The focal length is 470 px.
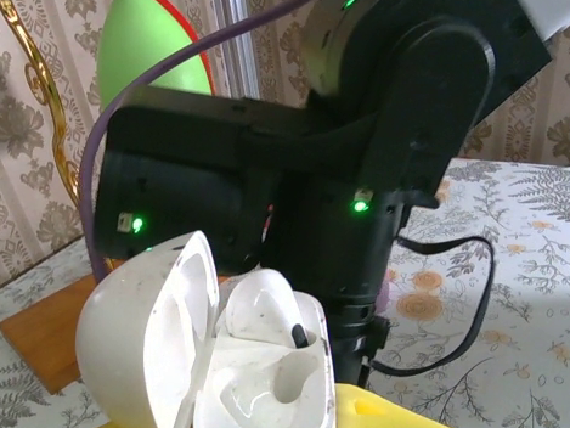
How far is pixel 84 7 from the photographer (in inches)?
24.26

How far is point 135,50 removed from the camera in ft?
1.017

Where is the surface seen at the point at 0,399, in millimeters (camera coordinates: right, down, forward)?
(-242, 158, 381)

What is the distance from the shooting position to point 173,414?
6.0 centimetres

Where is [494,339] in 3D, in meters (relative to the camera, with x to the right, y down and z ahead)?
(0.168, 0.101, 0.381)

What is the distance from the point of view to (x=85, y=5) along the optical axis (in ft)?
2.022

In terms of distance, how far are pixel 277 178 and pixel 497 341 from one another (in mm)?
285

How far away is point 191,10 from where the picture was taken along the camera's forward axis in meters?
0.779

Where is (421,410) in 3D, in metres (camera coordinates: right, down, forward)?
(0.096, 0.138, 0.330)

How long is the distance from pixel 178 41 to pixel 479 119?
0.738 feet

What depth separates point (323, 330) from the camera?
8.4 cm

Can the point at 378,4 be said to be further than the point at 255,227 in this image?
No

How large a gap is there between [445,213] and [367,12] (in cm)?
45.7

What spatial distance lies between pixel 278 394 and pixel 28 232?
60.2 cm

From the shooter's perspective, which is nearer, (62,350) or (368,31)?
(368,31)

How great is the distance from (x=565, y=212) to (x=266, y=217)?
47.5 centimetres

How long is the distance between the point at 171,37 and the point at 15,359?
0.328 meters

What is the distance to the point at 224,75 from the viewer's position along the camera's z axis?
0.869 meters

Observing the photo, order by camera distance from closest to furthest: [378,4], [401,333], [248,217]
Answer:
[378,4] → [248,217] → [401,333]

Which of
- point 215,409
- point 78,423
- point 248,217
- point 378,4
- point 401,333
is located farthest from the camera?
point 401,333

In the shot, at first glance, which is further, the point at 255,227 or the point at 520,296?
the point at 520,296

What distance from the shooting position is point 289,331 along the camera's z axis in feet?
0.264

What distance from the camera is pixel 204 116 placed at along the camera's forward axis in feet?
0.556
